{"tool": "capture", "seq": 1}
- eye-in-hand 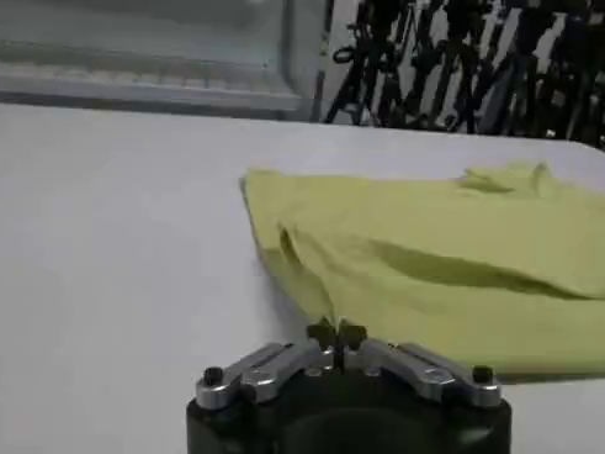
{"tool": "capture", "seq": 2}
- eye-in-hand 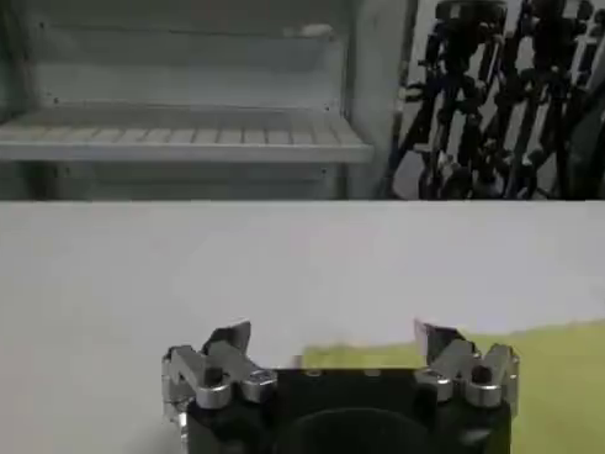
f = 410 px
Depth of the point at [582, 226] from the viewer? Close to 49.5 centimeters.
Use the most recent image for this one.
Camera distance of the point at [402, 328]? The point at [402, 328] sits about 31.2 centimeters away.
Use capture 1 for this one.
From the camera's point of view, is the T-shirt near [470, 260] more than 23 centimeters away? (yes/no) Yes
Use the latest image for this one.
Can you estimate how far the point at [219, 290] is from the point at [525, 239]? It's about 34.3 centimeters.
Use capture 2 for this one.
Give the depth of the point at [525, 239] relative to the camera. Approximately 45.5 centimeters.
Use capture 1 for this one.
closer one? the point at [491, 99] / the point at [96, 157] The point at [96, 157] is closer.
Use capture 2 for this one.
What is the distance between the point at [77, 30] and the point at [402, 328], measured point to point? Somewhere around 123.5 centimeters.
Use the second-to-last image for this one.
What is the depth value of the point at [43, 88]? The camera is 94.9 centimeters from the point at [43, 88].
